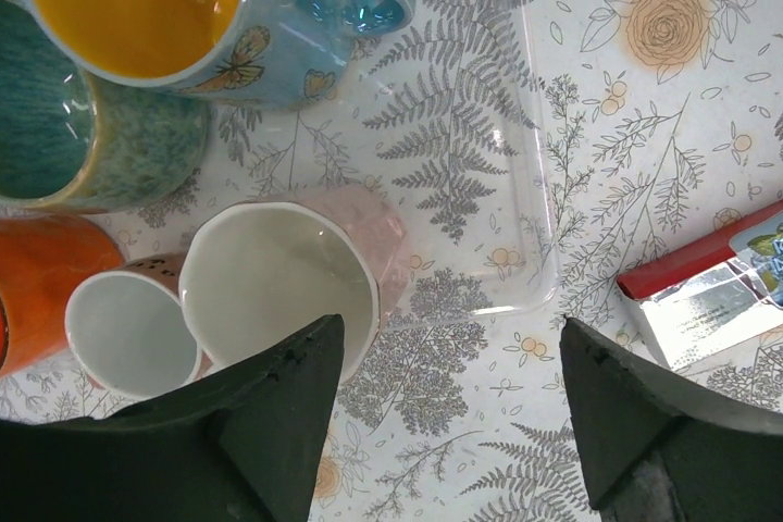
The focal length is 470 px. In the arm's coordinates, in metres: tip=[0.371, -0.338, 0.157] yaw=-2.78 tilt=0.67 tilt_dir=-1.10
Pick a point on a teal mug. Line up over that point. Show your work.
Teal mug: pixel (99, 141)
Where the gripper would land: (472, 247)
Gap right in the picture ≈ -0.160 m
Gap up in the picture ≈ 0.060 m
Picture right, in the arm's axes = (cos(yaw), sin(yaw)) = (cos(-2.78), sin(-2.78)) = (-0.935, -0.354)
Picture up, in the arm's axes = (-sin(yaw), cos(yaw)) = (0.354, -0.935)
Move = gap right × picture right + gap up × picture up = -0.160 × (-0.935, -0.354) + 0.060 × (0.354, -0.935) = (0.171, 0.001) m
Target = tip + move = (0.371, -0.338) + (0.171, 0.001) = (0.542, -0.337) m
Length of the move = √(0.171² + 0.001²) = 0.171 m
Lined up before the move (within 0.02 m)? 0.171 ≥ 0.02, so no
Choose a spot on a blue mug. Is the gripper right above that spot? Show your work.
Blue mug: pixel (272, 65)
Where the gripper would land: (472, 247)
Gap right in the picture ≈ -0.078 m
Gap up in the picture ≈ 0.090 m
Picture right, in the arm's axes = (cos(yaw), sin(yaw)) = (cos(-2.78), sin(-2.78)) = (-0.935, -0.354)
Picture up, in the arm's axes = (-sin(yaw), cos(yaw)) = (0.354, -0.935)
Move = gap right × picture right + gap up × picture up = -0.078 × (-0.935, -0.354) + 0.090 × (0.354, -0.935) = (0.105, -0.057) m
Target = tip + move = (0.371, -0.338) + (0.105, -0.057) = (0.476, -0.395) m
Length of the move = √(0.105² + (-0.057)²) = 0.119 m
Lined up (within 0.02 m)? 0.119 ≥ 0.02, so no
